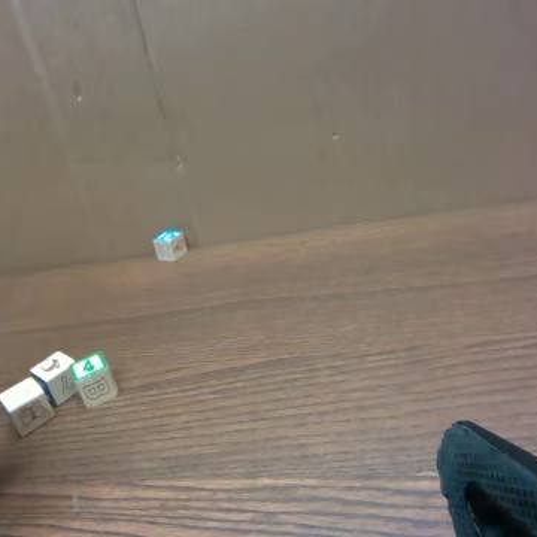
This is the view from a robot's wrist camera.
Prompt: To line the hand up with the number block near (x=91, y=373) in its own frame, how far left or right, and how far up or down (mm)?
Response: 98 mm to the left / 173 mm down

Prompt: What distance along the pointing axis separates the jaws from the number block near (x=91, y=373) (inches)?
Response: approx. 9.9 in

